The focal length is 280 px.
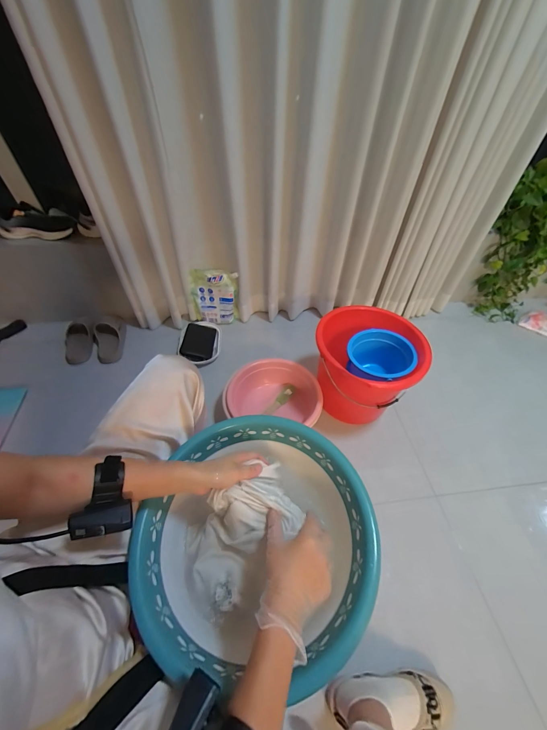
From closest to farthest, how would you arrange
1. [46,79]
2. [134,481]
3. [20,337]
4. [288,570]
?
1. [288,570]
2. [134,481]
3. [46,79]
4. [20,337]

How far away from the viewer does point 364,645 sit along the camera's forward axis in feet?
1.967

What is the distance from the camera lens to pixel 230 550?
46.3 cm

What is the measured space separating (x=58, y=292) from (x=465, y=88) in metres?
1.646

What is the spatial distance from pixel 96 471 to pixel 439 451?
39.65 inches

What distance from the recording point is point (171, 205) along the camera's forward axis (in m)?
1.105

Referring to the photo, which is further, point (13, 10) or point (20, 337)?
point (20, 337)

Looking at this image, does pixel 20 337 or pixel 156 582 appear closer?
pixel 156 582

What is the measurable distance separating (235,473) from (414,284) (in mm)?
1196

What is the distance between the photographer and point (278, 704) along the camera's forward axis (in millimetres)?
264

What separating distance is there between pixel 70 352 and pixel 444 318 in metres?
1.755

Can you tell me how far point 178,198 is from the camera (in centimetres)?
108.1

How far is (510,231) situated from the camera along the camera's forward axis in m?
1.218

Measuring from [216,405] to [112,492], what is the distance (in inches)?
24.86

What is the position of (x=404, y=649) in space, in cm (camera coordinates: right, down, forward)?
(28.4, 61.5, 59.8)

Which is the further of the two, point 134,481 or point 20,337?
point 20,337

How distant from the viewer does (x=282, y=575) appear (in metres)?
0.351

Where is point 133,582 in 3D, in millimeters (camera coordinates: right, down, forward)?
(-194, 300, 382)

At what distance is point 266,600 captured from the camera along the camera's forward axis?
13.16 inches

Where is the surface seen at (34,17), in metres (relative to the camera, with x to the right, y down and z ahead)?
(-0.490, -0.713, 0.568)

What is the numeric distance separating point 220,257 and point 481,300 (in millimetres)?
1354

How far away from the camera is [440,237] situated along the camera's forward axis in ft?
3.727

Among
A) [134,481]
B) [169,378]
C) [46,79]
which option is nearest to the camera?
[134,481]
